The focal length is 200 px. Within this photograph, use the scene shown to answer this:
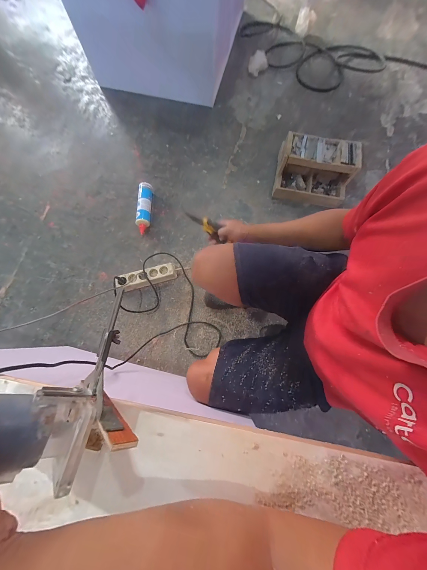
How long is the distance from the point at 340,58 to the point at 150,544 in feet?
7.721

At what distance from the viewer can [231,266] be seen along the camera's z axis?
384 mm

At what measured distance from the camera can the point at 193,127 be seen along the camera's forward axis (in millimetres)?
1137

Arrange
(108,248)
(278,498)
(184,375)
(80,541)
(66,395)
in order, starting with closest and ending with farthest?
(80,541) → (66,395) → (278,498) → (184,375) → (108,248)

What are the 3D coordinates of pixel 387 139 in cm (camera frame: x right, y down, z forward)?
(102.1, -85.1, 117.3)

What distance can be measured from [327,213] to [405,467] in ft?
1.605

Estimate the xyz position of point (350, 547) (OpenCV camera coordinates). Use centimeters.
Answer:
(11.7, 22.2, 17.0)

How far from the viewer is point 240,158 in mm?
1117

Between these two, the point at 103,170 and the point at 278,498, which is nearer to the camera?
the point at 278,498

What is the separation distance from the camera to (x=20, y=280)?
0.938 meters

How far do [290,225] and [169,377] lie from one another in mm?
691

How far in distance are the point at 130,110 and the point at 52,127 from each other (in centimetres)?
45.3

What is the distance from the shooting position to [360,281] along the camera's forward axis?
0.270 metres

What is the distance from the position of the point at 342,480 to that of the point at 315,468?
3.8 cm

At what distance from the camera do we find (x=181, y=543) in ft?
0.592

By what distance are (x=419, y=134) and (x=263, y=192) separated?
1026 mm

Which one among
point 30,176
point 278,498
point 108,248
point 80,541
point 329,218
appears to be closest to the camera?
point 80,541

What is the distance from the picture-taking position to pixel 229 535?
7.63 inches

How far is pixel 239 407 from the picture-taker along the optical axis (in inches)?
19.89

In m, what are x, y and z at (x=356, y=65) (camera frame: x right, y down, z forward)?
(0.868, -1.332, 1.219)

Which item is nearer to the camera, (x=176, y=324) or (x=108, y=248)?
(x=176, y=324)

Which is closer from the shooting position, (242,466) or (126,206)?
(242,466)

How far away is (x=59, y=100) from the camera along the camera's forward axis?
1189 millimetres
